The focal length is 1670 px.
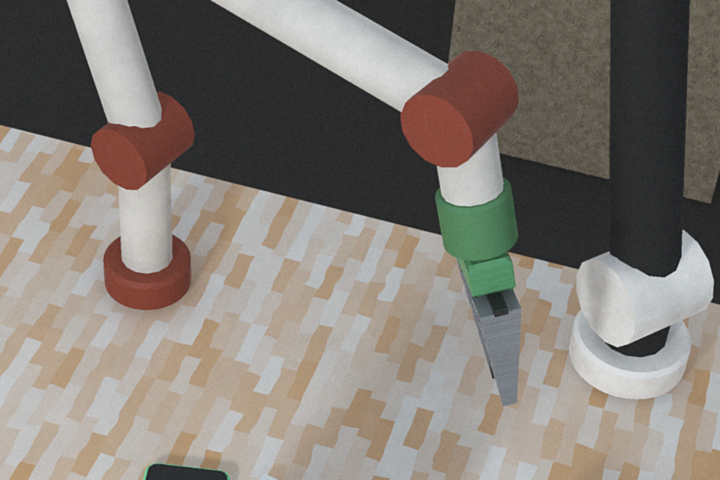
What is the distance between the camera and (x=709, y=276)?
1.463m

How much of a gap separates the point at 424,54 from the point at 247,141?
6.398ft

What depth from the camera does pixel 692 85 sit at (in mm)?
2951

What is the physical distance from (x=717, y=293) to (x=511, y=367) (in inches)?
66.69

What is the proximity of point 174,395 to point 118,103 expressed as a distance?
263mm

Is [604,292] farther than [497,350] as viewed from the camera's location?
Yes

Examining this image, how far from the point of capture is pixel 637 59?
52.64 inches

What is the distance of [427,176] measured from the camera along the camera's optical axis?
3120 mm

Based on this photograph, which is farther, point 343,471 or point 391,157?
point 391,157

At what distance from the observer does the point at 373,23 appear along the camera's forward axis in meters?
1.246

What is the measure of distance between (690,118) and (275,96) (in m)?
0.806

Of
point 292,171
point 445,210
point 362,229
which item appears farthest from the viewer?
point 292,171

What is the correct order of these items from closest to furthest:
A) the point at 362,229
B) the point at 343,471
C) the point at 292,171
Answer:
the point at 343,471 < the point at 362,229 < the point at 292,171

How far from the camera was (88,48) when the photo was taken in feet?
4.572

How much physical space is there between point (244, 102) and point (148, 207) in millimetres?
1782

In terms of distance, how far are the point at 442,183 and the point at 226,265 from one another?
40.2cm

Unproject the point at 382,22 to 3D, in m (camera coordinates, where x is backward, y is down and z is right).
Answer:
(-3.472, -0.452, 0.046)

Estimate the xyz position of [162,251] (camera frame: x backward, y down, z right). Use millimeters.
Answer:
(-1527, 11, -180)

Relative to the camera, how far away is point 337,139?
318.4cm

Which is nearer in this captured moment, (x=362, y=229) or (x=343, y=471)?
(x=343, y=471)

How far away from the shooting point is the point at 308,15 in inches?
48.89

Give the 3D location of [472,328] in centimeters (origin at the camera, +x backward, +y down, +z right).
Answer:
(-156.0, 8.2, 10.5)

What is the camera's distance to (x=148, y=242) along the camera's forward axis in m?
1.511
